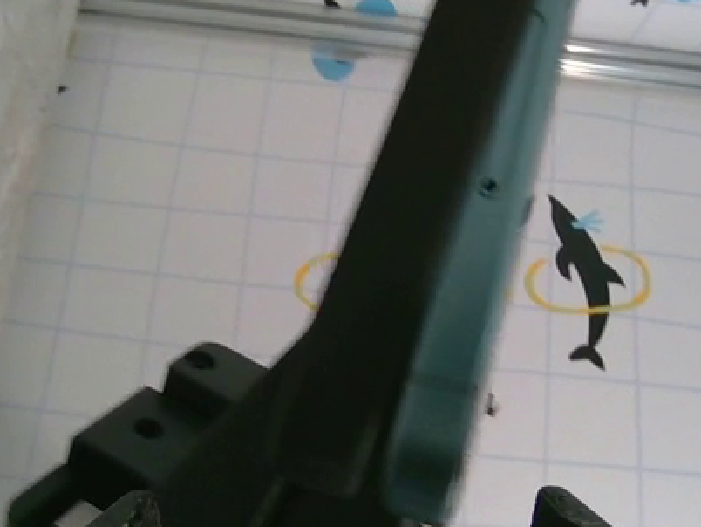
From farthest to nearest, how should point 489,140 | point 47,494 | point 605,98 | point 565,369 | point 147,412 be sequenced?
point 605,98 → point 565,369 → point 147,412 → point 47,494 → point 489,140

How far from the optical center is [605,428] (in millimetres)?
683

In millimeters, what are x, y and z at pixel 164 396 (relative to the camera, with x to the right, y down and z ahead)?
(-45, 32, 162)

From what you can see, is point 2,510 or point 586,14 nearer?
point 2,510

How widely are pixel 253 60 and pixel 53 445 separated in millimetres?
454

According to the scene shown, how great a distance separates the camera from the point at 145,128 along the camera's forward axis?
28.87 inches

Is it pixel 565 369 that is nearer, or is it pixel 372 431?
pixel 372 431

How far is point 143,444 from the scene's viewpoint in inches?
5.76

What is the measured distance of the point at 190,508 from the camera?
109 millimetres

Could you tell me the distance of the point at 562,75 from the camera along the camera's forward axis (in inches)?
31.22

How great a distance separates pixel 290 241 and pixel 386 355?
2.124 feet

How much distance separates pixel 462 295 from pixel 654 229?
29.67 inches

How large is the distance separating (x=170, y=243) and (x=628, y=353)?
486mm

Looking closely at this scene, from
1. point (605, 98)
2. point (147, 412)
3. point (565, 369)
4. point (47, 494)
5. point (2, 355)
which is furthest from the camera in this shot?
point (605, 98)

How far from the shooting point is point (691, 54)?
77.9cm

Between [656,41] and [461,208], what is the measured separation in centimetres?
80.9

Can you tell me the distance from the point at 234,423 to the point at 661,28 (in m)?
0.781

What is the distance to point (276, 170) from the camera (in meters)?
0.732

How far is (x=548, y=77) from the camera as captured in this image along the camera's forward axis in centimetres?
7.1

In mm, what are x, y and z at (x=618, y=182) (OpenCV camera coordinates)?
(295, -89, 762)

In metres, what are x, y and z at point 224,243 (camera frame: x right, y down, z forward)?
(-0.130, -0.020, 0.704)

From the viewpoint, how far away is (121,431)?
5.79 inches

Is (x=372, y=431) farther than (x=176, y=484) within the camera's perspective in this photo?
No
